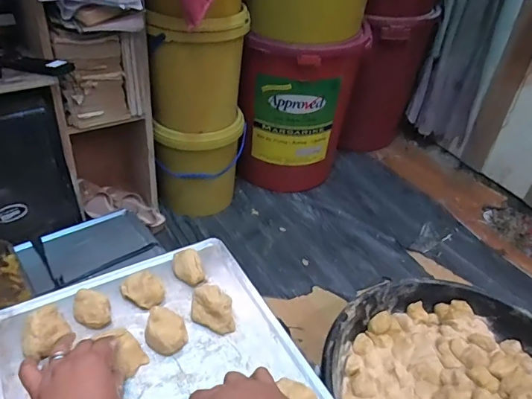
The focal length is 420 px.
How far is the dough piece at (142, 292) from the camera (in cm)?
56.8
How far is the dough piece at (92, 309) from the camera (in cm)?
53.8
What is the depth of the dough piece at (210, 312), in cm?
55.9
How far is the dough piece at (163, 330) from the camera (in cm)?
52.4
